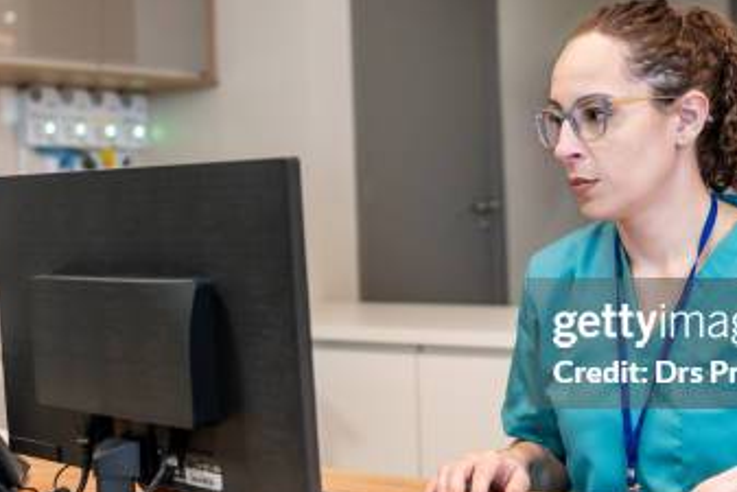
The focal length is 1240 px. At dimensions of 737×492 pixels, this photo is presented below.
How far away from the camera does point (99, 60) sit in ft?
12.3

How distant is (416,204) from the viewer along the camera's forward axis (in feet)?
15.1

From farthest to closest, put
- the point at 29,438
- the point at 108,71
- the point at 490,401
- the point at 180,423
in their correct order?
the point at 108,71 > the point at 490,401 > the point at 29,438 > the point at 180,423

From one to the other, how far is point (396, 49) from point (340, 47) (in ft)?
1.37

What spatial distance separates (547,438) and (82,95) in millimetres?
2706

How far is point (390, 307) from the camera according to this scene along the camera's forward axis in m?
3.64

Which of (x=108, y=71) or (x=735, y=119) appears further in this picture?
(x=108, y=71)

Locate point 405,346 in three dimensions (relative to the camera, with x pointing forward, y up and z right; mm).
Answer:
(3054, -246, 91)

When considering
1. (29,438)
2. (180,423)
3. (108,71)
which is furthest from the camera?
(108,71)

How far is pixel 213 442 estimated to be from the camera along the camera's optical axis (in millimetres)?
1215

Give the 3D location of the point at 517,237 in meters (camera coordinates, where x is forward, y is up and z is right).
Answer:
(5.19, 0.04, 0.62)

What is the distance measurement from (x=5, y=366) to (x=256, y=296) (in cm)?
44

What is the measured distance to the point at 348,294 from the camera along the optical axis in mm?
4151

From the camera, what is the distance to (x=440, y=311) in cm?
339

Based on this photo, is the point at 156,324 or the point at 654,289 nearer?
the point at 156,324

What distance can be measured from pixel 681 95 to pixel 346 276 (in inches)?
104

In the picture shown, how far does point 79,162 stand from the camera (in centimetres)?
404

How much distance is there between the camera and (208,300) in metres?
1.18

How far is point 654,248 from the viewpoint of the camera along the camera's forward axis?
1.60 m

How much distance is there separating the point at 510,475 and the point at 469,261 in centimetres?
339

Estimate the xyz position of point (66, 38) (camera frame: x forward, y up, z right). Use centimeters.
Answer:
(366, 61, -89)
